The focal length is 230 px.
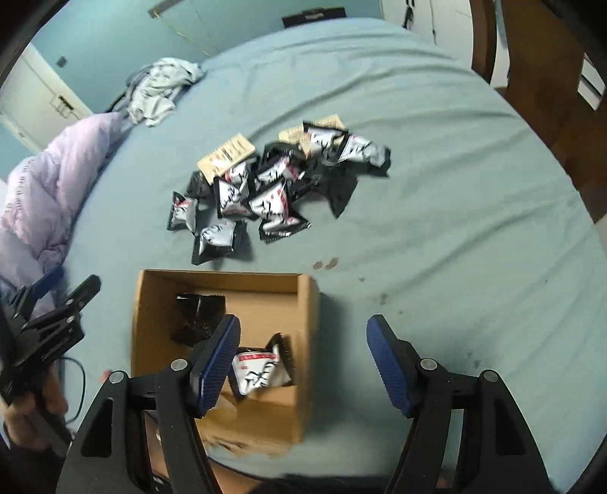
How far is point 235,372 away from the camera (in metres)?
0.196

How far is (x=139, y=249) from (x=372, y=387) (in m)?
0.377

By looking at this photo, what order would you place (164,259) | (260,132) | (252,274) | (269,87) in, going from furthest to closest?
(269,87)
(260,132)
(164,259)
(252,274)

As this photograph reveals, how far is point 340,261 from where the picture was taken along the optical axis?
9.20 inches

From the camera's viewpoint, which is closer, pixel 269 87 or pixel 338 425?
pixel 338 425

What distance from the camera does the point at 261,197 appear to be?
24.7cm

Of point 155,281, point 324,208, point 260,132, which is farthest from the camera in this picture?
point 260,132

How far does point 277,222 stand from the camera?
0.798 feet

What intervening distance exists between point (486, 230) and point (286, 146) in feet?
0.845

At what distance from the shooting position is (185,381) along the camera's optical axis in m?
0.066

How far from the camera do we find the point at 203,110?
413 millimetres

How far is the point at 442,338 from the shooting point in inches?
7.20

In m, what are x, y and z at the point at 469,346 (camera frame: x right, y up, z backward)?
(0.159, -0.085, -0.172)

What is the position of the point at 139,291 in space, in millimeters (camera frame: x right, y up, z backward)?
(-162, -33, -188)

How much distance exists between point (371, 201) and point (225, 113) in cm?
34.6

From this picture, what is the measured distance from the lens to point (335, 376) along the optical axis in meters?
0.199

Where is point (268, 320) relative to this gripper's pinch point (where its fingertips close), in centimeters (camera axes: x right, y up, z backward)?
(-3.7, -2.7, -10.2)

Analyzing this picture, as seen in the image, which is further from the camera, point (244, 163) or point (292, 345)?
point (244, 163)

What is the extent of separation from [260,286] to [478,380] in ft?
0.628

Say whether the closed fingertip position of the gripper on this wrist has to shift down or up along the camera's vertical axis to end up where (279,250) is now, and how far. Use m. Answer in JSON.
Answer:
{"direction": "up", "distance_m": 0.045}

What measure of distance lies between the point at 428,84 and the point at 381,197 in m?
0.287

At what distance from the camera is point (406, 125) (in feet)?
0.880

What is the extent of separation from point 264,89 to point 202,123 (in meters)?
0.144

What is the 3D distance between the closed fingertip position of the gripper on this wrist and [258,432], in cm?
10.7

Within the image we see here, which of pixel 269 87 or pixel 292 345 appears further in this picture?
pixel 269 87

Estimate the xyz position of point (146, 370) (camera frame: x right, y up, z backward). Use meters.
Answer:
(-0.162, -0.116, -0.180)

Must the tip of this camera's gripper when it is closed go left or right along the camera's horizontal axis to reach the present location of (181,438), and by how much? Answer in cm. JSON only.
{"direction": "left", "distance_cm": 3.3}
